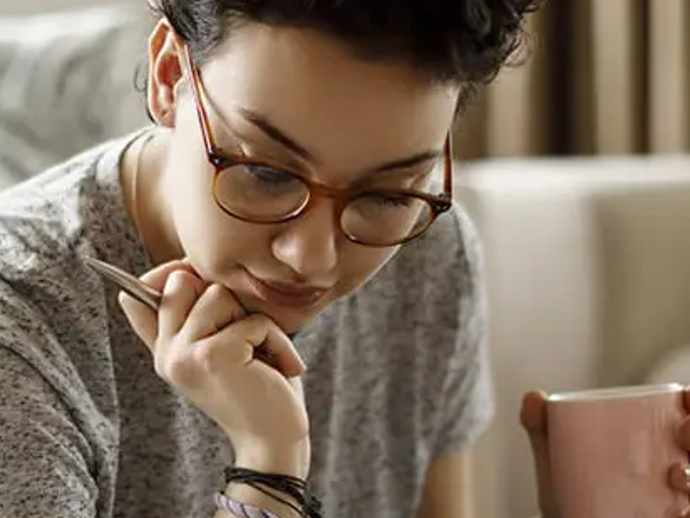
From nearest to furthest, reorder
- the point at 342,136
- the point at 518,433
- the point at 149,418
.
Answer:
the point at 342,136 → the point at 149,418 → the point at 518,433

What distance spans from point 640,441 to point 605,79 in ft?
7.10

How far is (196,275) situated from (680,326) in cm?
131

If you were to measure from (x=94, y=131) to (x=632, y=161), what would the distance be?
78 centimetres

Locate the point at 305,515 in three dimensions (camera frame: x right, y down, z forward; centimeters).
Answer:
(-2, 15, 106)

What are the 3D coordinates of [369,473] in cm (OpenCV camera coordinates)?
(2, 15, 131)

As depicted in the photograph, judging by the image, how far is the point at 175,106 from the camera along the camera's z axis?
42.8 inches

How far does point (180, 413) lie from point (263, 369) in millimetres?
155

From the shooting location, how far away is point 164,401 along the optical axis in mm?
1173

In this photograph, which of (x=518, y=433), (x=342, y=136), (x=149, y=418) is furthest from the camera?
(x=518, y=433)

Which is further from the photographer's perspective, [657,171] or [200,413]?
[657,171]

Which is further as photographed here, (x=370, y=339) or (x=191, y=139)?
(x=370, y=339)

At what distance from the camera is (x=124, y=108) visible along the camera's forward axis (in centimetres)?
219

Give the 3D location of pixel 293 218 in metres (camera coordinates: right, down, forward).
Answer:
(-0.03, -0.02, 1.00)

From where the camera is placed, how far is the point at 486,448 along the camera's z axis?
2.17 meters

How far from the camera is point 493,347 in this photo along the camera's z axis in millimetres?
2308

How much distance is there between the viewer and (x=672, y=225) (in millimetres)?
2280

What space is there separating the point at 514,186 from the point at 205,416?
3.80 feet

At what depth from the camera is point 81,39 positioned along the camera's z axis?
2232 mm

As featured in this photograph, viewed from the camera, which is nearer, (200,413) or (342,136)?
(342,136)

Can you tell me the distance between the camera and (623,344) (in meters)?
2.23

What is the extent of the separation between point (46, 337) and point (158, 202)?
0.12 metres

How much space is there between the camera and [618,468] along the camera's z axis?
1.20 m
